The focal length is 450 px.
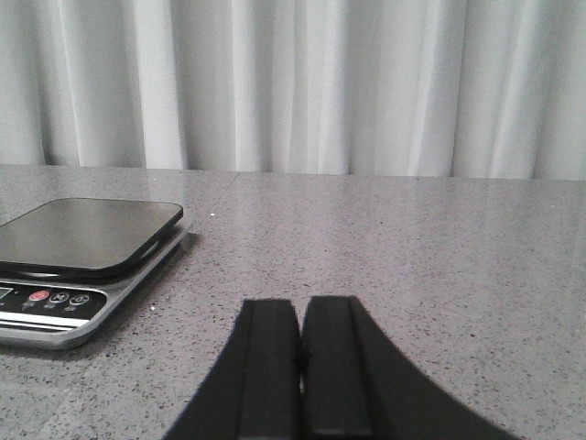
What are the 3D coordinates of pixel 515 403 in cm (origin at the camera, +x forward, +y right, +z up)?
(24.6, 12.2, -10.5)

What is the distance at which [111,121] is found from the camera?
0.738m

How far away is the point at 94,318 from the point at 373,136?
1.715ft

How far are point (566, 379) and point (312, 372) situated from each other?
254mm

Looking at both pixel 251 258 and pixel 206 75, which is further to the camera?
pixel 206 75

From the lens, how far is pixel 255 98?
694 mm

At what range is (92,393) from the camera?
0.823 feet

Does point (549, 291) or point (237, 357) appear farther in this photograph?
point (549, 291)

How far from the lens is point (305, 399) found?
75 mm

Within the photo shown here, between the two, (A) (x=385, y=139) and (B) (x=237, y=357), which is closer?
(B) (x=237, y=357)

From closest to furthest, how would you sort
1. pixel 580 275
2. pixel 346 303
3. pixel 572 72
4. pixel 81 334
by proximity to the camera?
pixel 346 303, pixel 81 334, pixel 580 275, pixel 572 72

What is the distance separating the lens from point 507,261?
0.411m

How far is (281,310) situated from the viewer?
0.098 metres

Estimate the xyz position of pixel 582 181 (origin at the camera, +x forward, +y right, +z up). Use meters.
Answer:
(0.666, 0.428, 0.041)

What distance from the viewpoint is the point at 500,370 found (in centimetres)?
27.1

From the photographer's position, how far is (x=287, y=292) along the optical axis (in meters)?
0.355

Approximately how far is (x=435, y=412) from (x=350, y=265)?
339 mm

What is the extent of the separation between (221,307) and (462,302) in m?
0.183

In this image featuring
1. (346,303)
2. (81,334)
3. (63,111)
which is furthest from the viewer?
(63,111)

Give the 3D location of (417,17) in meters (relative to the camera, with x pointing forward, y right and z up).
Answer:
(0.635, 0.179, 0.267)

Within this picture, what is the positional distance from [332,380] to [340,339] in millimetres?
12

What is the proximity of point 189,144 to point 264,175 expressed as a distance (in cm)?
14.3

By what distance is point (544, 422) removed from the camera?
0.234m
